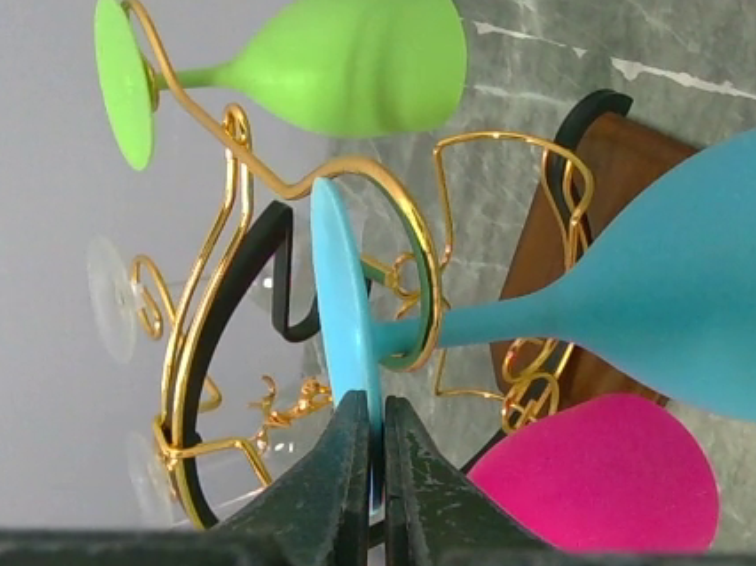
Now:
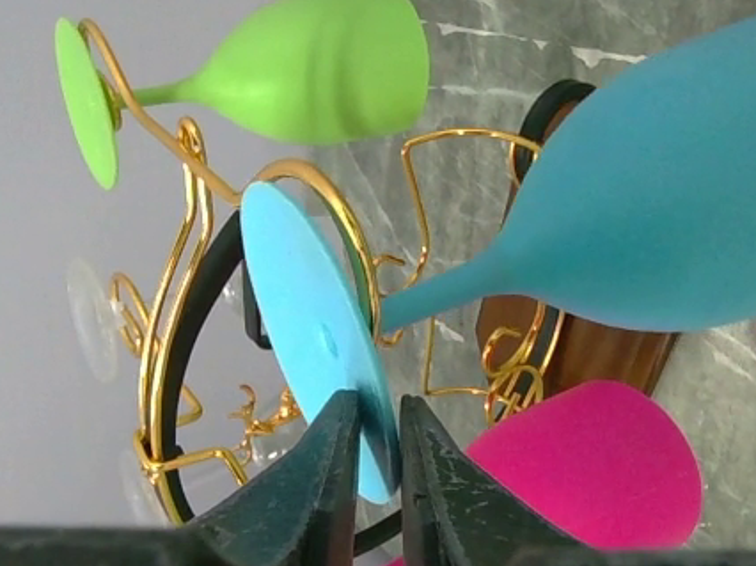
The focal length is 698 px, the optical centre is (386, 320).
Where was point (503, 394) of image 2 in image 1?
[515, 400]
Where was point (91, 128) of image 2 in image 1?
[126, 107]
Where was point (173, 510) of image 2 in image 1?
[187, 498]
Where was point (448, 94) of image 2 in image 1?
[479, 94]
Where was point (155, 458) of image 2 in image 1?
[174, 445]
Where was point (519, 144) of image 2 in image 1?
[552, 151]
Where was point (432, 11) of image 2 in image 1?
[470, 9]
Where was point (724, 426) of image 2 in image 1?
[734, 449]
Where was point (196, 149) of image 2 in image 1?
[242, 137]
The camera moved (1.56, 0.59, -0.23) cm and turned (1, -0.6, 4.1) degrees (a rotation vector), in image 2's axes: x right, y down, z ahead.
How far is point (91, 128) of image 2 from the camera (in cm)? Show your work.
Same point in image 1: (126, 107)
Lens distortion: small
With the camera's turn undone = (126, 107) rotated by (-1, 0.6, -4.1) degrees = (122, 140)
Disparity in x = 122 − 91 = 31 px
Pixels from centre = 122 − 386 = -264 px
Depth = (focal length × move right − pixels from centre × move ahead) ÷ disparity = (698 × 1.56 − (-264) × (-0.23)) ÷ 31 = (1088.88 − 60.72) ÷ 31 = 1028.16 ÷ 31 = 33.2 cm
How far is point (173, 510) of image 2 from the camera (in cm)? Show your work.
Same point in image 1: (187, 498)
Lens distortion: small
With the camera's turn undone = (187, 498) rotated by (-1, 0.6, -4.1) degrees = (208, 524)
Disparity in x = 208 − 173 = 35 px
Pixels from centre = 208 − 386 = -178 px
Depth = (focal length × move right − pixels from centre × move ahead) ÷ disparity = (698 × 1.56 − (-178) × (-0.23)) ÷ 35 = (1088.88 − 40.94) ÷ 35 = 1047.94 ÷ 35 = 29.9 cm
